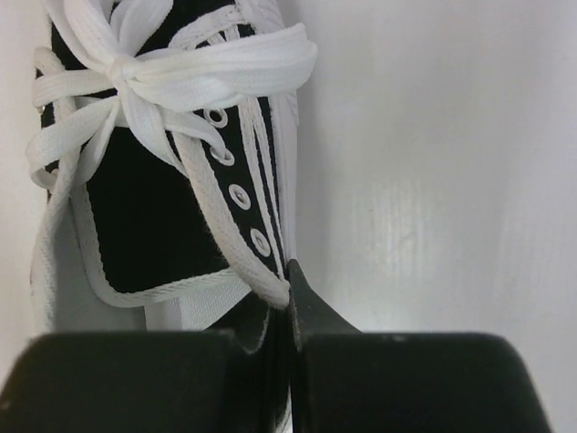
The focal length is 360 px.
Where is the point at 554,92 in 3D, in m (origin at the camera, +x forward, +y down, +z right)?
(0.161, -0.057, 0.121)

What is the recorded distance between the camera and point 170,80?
118mm

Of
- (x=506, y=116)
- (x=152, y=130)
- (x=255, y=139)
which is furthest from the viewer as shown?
(x=506, y=116)

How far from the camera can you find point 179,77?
119 mm

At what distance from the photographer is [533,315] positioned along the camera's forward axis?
0.180 m

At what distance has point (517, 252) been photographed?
175 millimetres

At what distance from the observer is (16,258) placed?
0.203m

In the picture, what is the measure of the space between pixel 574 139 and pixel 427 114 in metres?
0.068

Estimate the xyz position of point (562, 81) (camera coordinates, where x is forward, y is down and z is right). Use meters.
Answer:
(0.160, -0.061, 0.124)

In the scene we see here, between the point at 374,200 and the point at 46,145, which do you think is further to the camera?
the point at 374,200

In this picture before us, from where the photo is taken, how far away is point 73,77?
12.8 cm

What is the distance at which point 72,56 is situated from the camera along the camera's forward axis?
0.135 metres

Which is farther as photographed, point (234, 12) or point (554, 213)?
point (554, 213)

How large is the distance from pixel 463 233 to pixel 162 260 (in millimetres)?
145

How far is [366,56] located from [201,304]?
0.144m

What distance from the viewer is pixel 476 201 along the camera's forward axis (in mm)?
173

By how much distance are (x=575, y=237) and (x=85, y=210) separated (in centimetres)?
22.6

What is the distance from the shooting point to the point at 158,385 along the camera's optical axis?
31 mm

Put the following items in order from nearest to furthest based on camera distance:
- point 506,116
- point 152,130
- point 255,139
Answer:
point 152,130, point 255,139, point 506,116

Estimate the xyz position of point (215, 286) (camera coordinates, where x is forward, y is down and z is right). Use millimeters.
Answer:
(168, 33, -34)

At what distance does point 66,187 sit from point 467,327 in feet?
0.643

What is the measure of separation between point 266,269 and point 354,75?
104 mm

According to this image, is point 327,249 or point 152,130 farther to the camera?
point 327,249
